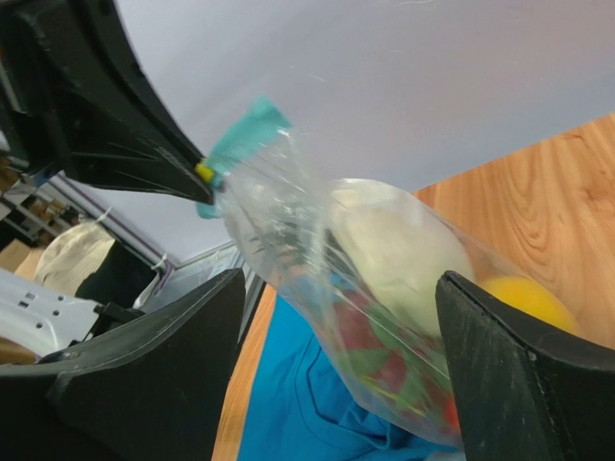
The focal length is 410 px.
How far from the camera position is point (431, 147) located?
0.544 meters

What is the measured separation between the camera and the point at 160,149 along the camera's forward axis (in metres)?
0.236

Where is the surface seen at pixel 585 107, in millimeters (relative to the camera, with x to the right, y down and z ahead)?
(320, -142, 448)

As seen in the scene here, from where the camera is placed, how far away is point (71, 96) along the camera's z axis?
224 millimetres

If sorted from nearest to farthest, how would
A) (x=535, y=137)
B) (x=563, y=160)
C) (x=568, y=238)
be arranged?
1. (x=568, y=238)
2. (x=563, y=160)
3. (x=535, y=137)

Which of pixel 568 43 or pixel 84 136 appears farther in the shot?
pixel 568 43

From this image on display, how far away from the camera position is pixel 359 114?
54.2 centimetres

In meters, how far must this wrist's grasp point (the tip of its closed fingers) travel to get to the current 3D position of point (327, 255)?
0.047

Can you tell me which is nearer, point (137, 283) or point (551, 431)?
point (551, 431)

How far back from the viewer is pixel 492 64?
0.452 m

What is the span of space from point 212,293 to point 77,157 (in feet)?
0.563

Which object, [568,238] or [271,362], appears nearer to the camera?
[568,238]

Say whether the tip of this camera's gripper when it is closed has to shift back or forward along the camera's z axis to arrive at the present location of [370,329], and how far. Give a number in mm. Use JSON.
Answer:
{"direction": "forward", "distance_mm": 42}

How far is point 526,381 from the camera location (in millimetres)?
73

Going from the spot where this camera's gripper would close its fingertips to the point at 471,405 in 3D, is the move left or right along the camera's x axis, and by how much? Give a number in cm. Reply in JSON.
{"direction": "right", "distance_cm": 3.2}

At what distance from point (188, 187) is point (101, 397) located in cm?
19.6

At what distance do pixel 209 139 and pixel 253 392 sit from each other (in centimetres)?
37.9

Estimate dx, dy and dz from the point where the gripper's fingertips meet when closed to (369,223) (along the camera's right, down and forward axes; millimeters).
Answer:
(19, -20, 47)

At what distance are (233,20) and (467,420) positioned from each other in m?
0.514

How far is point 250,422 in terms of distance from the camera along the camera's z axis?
16.10 inches

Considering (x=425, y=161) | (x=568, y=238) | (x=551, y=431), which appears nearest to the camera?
(x=551, y=431)

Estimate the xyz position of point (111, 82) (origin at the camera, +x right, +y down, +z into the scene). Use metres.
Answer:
(-0.100, -0.076, 0.219)

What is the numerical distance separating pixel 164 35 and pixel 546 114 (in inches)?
19.05

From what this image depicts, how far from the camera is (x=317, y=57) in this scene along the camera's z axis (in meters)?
0.506

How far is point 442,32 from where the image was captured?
44.5cm

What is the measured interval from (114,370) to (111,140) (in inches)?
8.07

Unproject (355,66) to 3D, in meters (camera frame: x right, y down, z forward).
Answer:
(0.060, -0.200, 0.499)
